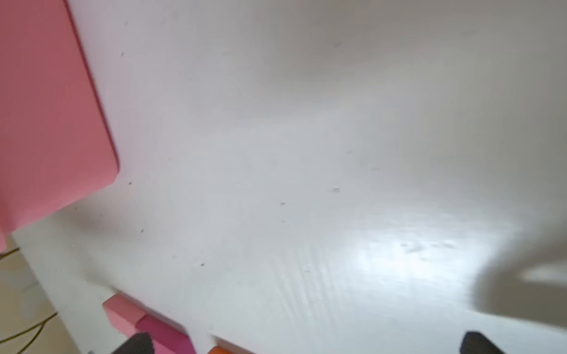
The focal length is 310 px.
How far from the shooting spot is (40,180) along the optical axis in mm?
169

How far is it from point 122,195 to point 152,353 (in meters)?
0.133

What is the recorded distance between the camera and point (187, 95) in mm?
136

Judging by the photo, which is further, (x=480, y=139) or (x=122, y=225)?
(x=122, y=225)

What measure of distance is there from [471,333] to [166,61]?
5.82 inches

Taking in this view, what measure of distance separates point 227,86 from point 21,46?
11.1cm

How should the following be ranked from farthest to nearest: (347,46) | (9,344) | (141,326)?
(9,344), (141,326), (347,46)

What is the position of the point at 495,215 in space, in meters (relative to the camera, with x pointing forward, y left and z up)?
(0.085, -0.060, -0.010)

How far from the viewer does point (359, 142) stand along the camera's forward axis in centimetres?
9.9

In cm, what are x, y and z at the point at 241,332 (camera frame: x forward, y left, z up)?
(19.1, 2.5, -8.8)

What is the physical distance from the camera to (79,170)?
0.183 meters

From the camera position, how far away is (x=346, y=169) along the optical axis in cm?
10.5

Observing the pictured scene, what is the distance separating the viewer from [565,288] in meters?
0.081

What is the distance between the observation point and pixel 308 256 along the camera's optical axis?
0.132 m

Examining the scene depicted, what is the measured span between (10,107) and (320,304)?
170 millimetres

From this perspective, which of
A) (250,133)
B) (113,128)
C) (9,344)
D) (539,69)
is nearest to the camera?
(539,69)

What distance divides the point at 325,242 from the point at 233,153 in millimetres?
52

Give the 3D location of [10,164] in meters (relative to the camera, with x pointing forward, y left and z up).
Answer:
(0.159, 0.132, 0.006)

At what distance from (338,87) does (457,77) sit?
0.033m

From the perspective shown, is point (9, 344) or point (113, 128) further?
point (9, 344)

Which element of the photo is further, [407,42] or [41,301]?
[41,301]

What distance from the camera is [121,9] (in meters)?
0.142

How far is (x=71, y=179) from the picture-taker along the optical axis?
18.0 centimetres
